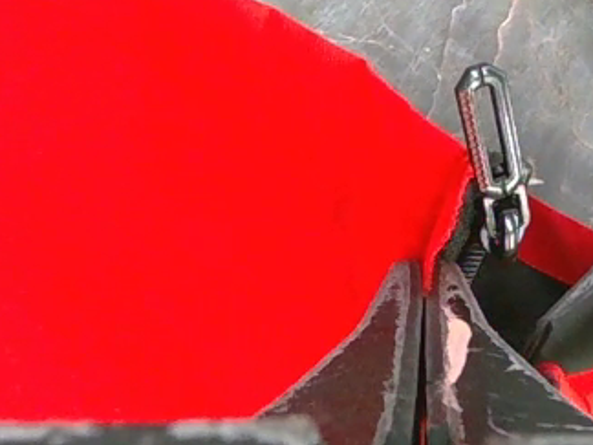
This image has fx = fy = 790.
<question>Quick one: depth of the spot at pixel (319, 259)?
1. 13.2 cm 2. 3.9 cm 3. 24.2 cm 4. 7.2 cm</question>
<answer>3.</answer>
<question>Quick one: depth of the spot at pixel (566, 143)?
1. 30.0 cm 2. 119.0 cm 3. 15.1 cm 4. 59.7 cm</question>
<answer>1.</answer>
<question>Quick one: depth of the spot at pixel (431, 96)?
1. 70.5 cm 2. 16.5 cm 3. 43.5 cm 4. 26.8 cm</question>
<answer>4.</answer>
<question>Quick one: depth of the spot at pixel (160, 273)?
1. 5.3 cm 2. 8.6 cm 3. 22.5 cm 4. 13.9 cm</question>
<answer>3.</answer>
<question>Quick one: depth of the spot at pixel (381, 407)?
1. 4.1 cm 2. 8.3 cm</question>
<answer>2.</answer>
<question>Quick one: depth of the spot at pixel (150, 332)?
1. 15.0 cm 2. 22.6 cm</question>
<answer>2.</answer>
